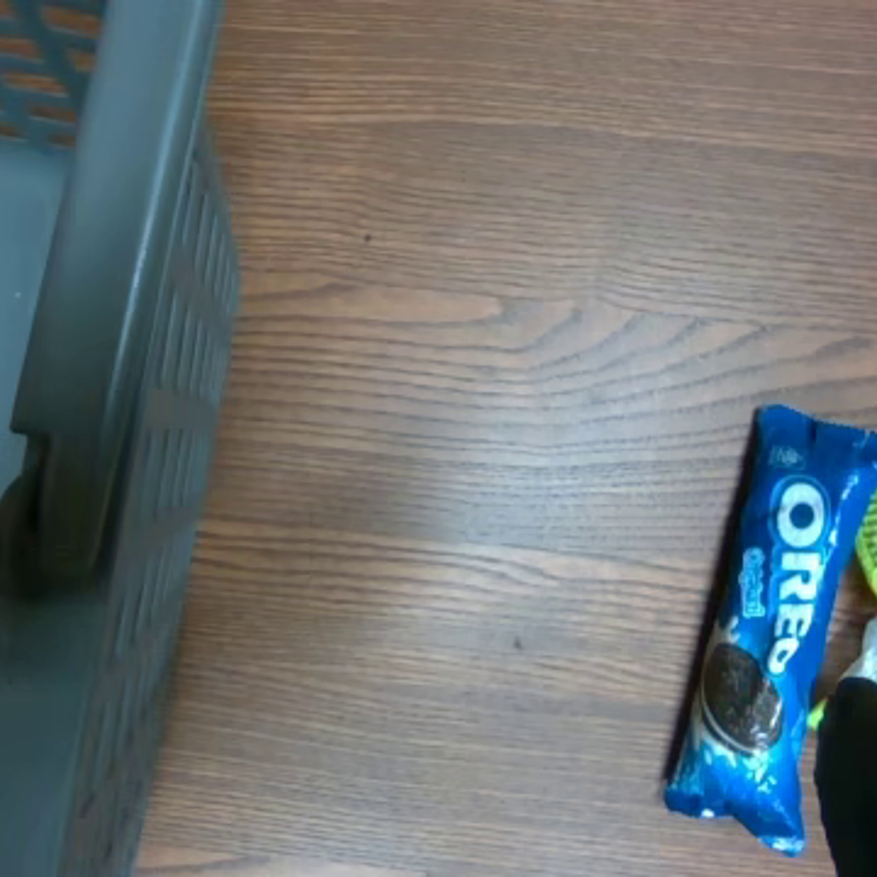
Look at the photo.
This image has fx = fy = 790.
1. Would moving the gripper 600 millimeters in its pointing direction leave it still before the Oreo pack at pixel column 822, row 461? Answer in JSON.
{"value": false}
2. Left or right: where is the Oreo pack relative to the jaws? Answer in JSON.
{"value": "right"}
